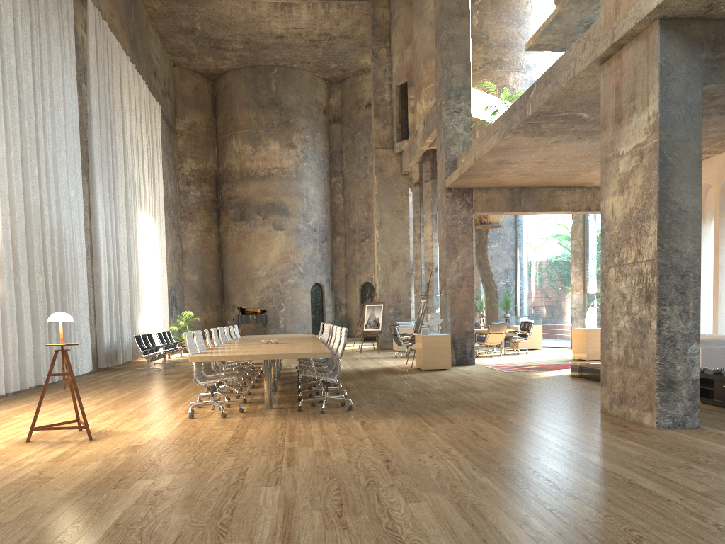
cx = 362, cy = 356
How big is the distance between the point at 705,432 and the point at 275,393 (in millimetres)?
5935

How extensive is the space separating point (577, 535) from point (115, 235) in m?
15.0

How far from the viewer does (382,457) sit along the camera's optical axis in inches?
202

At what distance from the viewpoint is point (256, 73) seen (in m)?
25.8

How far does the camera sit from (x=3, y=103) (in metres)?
10.0

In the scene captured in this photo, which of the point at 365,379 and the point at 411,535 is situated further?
the point at 365,379

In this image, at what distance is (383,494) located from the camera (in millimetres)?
4078

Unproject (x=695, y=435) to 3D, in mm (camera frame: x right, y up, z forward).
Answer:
(3053, -724, 5702)

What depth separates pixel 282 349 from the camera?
795 cm

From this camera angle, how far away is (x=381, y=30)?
65.4 feet

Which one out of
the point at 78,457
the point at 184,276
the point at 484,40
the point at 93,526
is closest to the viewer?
the point at 93,526

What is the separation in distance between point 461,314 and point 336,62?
16757mm

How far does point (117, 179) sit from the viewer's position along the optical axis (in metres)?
16.3

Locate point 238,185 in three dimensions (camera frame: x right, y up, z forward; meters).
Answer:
(-5.27, 7.25, 26.41)

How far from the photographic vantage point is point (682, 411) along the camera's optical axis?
603cm

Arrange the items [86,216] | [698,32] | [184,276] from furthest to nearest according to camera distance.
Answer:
[184,276] > [86,216] > [698,32]

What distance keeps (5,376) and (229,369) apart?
3.70 m

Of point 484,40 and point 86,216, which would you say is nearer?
point 86,216

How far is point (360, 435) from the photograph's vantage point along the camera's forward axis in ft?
20.0

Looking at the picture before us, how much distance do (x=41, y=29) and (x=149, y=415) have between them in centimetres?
841

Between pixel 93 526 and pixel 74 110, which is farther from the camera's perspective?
pixel 74 110

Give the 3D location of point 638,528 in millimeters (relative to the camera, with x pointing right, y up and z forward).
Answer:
(1479, -923, 3329)

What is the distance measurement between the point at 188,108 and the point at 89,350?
1612cm
